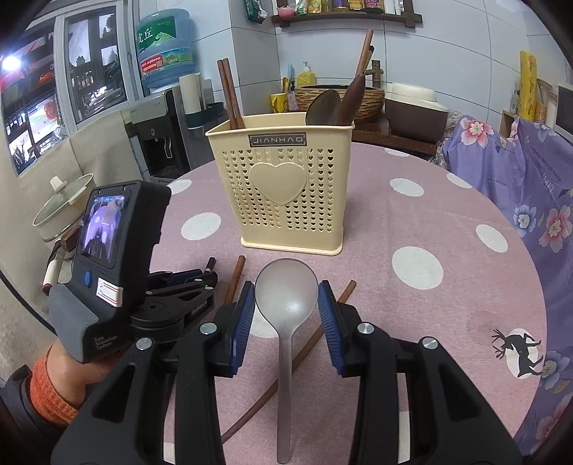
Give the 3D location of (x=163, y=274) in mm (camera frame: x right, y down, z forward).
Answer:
(-127, 44, 200)

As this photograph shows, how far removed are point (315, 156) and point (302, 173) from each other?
0.022 metres

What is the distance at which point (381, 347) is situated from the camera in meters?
0.064

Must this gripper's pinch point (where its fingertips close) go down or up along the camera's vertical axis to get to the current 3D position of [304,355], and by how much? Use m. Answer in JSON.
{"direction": "down", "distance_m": 0.074}

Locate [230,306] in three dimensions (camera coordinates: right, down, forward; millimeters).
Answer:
(-26, 35, 97)

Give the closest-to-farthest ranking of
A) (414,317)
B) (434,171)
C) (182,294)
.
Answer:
(182,294) < (414,317) < (434,171)

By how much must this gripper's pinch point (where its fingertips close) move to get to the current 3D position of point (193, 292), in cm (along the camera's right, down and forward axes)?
(-7.4, 1.1, 2.9)

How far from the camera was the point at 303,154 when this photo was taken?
18.8cm

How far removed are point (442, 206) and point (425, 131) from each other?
0.412m

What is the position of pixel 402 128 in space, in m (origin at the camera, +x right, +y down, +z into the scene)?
(0.388, -0.342, 0.603)

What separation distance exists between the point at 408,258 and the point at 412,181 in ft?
0.734

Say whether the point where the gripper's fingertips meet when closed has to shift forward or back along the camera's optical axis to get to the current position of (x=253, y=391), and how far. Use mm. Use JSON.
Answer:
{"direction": "forward", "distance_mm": 23}

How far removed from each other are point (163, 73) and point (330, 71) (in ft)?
2.724

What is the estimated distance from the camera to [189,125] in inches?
30.16

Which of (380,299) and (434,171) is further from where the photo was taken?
(434,171)

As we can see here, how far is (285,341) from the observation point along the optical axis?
0.360ft

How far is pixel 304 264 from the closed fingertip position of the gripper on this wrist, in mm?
20

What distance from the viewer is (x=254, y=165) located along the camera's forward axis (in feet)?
0.678

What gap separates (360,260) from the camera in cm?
25.6

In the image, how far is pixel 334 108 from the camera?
199 mm

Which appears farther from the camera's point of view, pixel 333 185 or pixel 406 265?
pixel 406 265

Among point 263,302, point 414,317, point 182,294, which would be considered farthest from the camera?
point 414,317

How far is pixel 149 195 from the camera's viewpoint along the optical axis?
0.112 meters

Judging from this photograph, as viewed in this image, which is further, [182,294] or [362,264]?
[362,264]

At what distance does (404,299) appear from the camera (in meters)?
0.205

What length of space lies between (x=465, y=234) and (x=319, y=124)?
0.279 m
